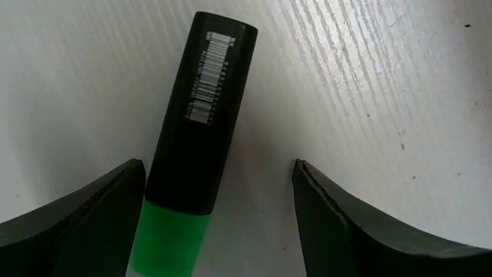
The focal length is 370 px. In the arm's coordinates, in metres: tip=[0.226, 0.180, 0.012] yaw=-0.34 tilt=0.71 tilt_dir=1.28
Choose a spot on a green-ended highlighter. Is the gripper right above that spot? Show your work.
Green-ended highlighter: at (196, 143)
Going straight down, the gripper lands at: (217, 168)
Error right in the picture ≈ -0.007 m
Error up in the picture ≈ 0.013 m
Picture right, in the arm's axes = (cos(yaw), sin(yaw)) = (cos(-0.34), sin(-0.34)) = (0.943, -0.333)
Picture up, in the arm's axes = (-sin(yaw), cos(yaw)) = (0.333, 0.943)
Move = error right × picture right + error up × picture up = -0.007 × (0.943, -0.333) + 0.013 × (0.333, 0.943) = (-0.002, 0.015) m
Goal = tip + move = (0.226, 0.180) + (-0.002, 0.015) = (0.224, 0.195) m
Distance to move = √((-0.002)² + 0.015²) = 0.015 m
Lined up (within 0.02 m)? 0.015 < 0.02, so yes
